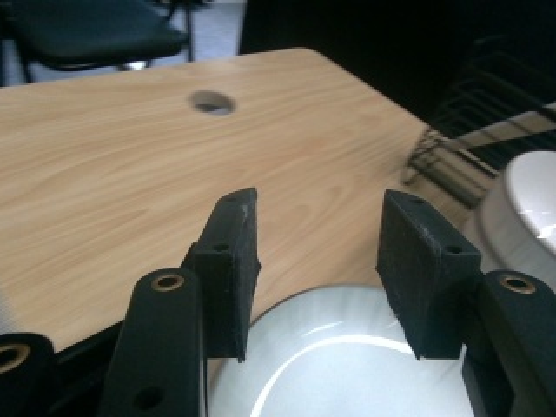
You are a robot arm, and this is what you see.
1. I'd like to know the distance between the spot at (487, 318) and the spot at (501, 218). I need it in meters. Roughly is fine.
0.17m
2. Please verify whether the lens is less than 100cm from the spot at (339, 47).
nope
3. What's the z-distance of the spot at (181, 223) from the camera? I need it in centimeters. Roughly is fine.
28cm
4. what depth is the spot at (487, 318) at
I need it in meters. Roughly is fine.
0.06m
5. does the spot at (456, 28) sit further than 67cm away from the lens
yep
